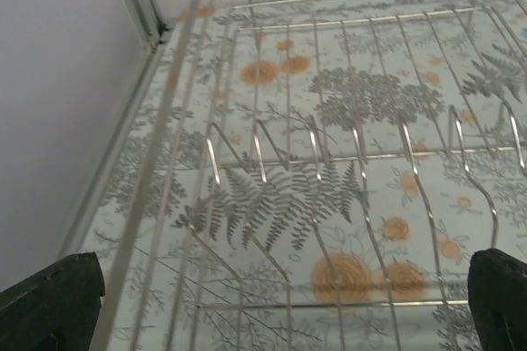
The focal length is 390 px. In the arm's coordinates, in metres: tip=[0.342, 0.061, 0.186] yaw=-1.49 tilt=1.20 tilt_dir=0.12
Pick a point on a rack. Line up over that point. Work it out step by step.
Rack: pixel (293, 147)
Where the gripper would land: below the picture
Error right in the picture: about -0.007 m
Error up in the picture: about 0.194 m
Picture right, in the arm's axes = (cos(yaw), sin(yaw)) = (cos(-1.49), sin(-1.49)) = (0.081, -0.997)
Picture up, in the arm's axes = (-sin(yaw), cos(yaw)) = (0.997, 0.081)
Move = error right * picture right + error up * picture up = -0.007 * (0.081, -0.997) + 0.194 * (0.997, 0.081) = (0.193, 0.023) m
Goal = tip + move = (0.342, 0.061) + (0.193, 0.023) = (0.535, 0.084) m
Distance to move = sqrt(0.193^2 + 0.023^2) = 0.194 m
Lined up before moving (within 0.02 m)? 0.194 >= 0.02, so no
